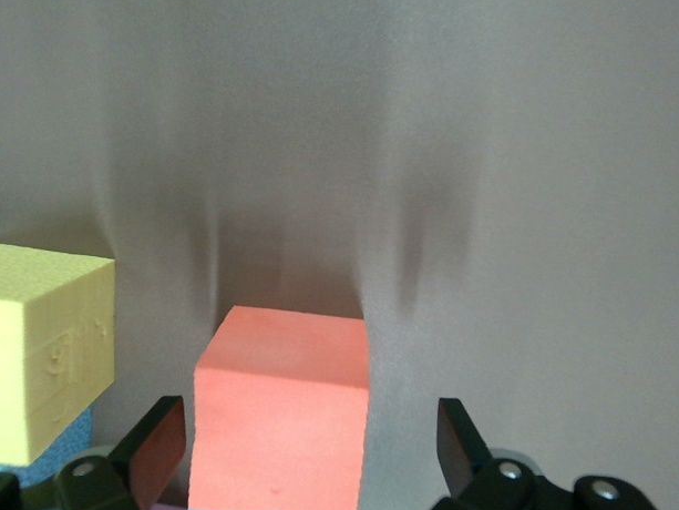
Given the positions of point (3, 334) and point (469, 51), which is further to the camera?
point (469, 51)

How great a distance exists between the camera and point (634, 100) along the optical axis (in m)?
0.178

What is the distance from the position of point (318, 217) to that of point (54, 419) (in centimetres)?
13.0

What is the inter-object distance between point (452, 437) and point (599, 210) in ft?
0.413

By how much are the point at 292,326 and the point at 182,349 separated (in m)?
0.062

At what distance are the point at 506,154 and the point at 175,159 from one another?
0.141m

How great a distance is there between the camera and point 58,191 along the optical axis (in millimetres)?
186

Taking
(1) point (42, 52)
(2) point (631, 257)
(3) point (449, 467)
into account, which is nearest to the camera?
(3) point (449, 467)

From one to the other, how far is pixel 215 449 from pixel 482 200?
0.144 meters

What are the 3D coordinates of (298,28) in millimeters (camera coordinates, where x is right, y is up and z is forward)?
(-16, 90, 171)

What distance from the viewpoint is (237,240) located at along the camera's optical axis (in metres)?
0.191

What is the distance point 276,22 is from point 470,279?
13.6 cm

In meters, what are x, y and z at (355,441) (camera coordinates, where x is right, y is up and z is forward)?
(0.005, -0.061, 0.140)

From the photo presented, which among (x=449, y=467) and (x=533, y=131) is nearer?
(x=449, y=467)

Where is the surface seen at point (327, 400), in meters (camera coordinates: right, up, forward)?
(-0.004, -0.047, 0.137)

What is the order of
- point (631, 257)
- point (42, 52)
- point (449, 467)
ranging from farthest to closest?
1. point (631, 257)
2. point (42, 52)
3. point (449, 467)

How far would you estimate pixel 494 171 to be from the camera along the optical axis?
0.185m

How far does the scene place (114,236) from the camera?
191 millimetres

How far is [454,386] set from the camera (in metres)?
0.208

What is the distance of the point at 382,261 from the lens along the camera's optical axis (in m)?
0.193

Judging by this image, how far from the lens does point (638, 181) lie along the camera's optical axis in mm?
186

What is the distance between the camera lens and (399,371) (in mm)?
206

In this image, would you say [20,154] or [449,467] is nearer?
[449,467]
